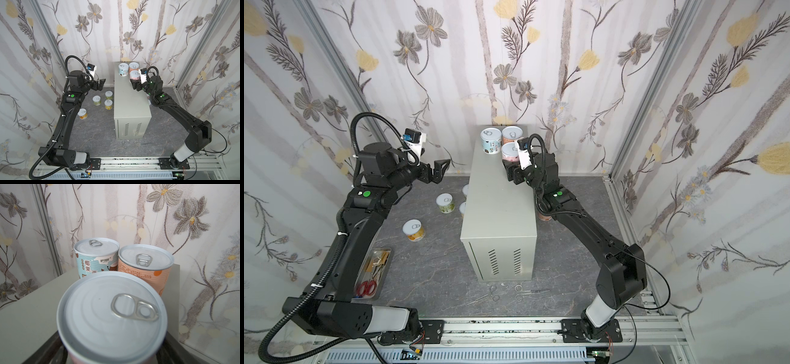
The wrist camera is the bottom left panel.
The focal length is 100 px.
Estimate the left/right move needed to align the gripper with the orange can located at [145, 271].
1.6 in to the right
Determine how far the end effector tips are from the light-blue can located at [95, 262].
3.2 in
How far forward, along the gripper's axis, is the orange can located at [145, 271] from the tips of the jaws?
1.7 in
